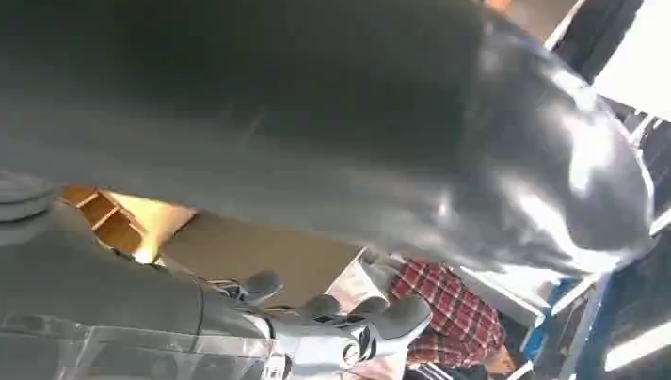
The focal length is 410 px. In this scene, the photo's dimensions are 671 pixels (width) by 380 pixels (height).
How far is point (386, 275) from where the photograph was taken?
8.293ft

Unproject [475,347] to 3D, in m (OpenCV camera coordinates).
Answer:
(0.777, 0.875, 2.220)

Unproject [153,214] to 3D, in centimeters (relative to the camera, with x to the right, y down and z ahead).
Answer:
(-22.5, 3.1, 50.1)

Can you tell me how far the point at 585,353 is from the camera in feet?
13.445

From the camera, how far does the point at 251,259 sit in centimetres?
48.0

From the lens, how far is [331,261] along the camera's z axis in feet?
1.455

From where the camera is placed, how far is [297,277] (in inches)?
17.25

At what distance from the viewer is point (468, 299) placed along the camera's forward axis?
2450 millimetres

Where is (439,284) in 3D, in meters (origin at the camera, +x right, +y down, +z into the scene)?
(0.630, 0.577, 2.462)

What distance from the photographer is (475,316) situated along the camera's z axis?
2.377 m

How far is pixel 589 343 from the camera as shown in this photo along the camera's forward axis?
13.584ft

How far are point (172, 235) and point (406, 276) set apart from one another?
6.697 feet

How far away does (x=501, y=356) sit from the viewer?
2.275 m
